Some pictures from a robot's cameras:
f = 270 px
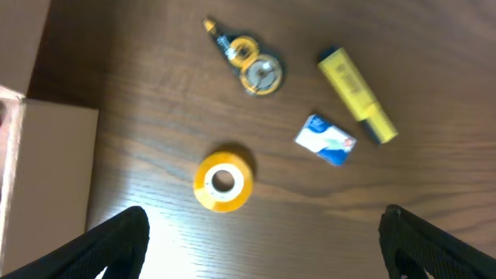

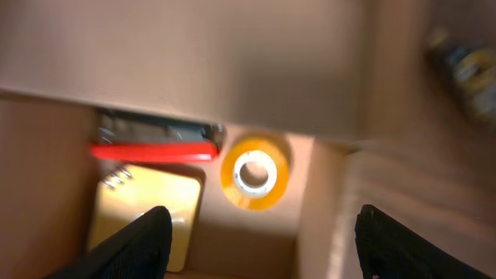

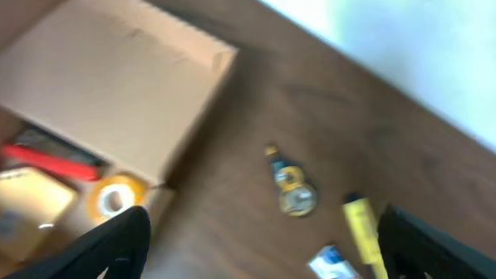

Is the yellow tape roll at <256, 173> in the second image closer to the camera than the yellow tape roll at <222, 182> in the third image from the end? yes
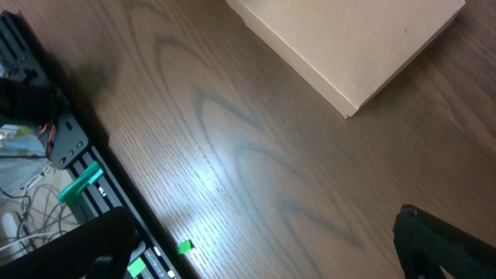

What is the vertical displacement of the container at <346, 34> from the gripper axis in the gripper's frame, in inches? up: 2 inches
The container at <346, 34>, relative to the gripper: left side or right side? right
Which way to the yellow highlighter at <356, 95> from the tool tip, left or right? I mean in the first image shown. right
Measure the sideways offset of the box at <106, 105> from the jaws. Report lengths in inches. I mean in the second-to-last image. left: 6 inches
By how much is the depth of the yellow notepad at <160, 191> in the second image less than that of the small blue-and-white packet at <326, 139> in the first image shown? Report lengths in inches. 2 inches
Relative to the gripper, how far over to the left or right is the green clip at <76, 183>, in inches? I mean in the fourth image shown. left: 10 inches
